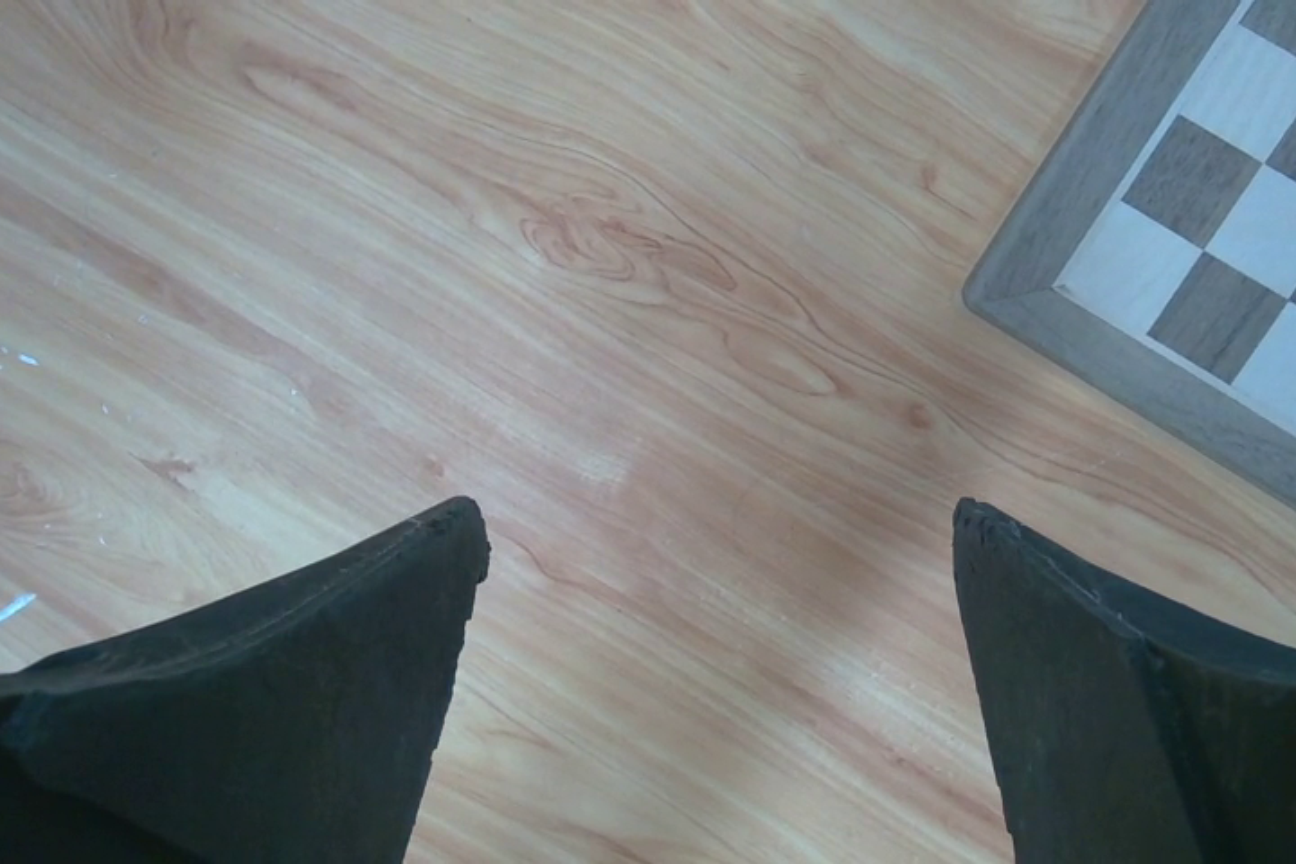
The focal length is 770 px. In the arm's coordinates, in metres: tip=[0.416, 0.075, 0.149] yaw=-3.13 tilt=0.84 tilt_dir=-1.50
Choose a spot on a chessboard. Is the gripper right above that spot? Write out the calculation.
Chessboard: pixel (1280, 260)
Going straight down, the gripper lands at: (754, 462)
Offset right in the image ~ 0.165 m
Offset up in the image ~ 0.065 m
Image right, in the arm's axes = (cos(yaw), sin(yaw)) = (cos(-3.13), sin(-3.13)) = (-1.000, -0.012)
Image up, in the arm's axes = (-sin(yaw), cos(yaw)) = (0.012, -1.000)
Move = offset right * image right + offset up * image up = 0.165 * (-1.000, -0.012) + 0.065 * (0.012, -1.000) = (-0.164, -0.067) m
New position = tip + move = (0.416, 0.075) + (-0.164, -0.067) = (0.252, 0.008) m
Distance to move = sqrt((-0.164)**2 + (-0.067)**2) = 0.177 m
Lined up (within 0.02 m)? 0.177 >= 0.02, so no
